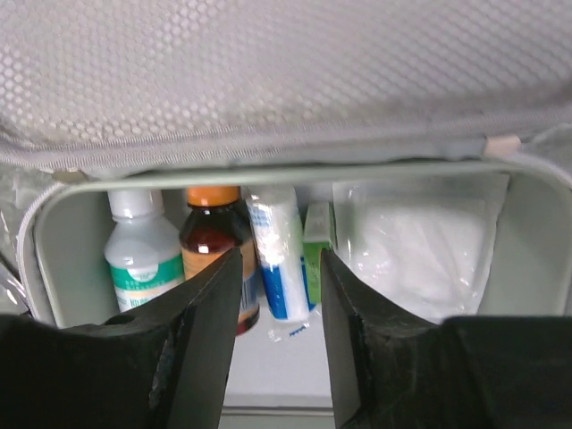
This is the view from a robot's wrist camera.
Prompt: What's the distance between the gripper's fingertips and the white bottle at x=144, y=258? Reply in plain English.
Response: Right now, the white bottle at x=144, y=258 is 9.3 centimeters from the gripper tips.

